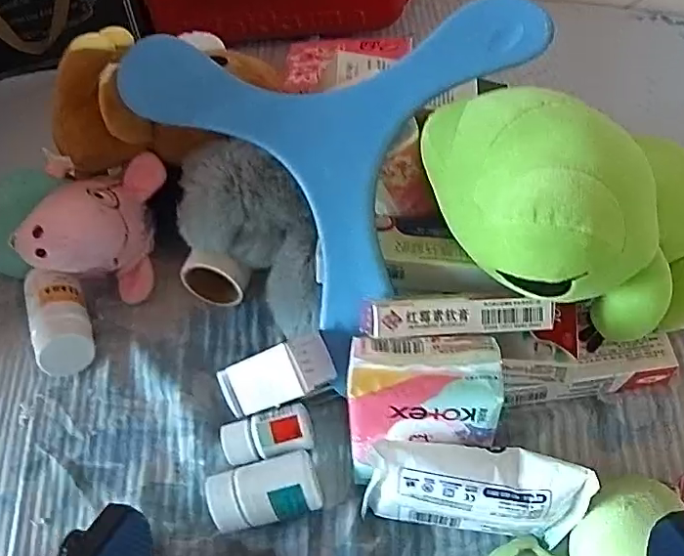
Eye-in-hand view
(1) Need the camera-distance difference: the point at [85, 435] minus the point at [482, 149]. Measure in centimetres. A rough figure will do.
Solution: 9 cm
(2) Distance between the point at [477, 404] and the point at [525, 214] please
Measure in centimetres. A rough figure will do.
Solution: 9 cm
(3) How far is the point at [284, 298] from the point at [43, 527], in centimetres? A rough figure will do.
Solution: 22 cm
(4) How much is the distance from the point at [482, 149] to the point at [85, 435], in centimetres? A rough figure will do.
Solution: 30 cm
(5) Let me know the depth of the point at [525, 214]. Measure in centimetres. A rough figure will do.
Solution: 25 cm
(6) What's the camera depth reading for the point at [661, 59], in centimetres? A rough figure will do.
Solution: 60 cm
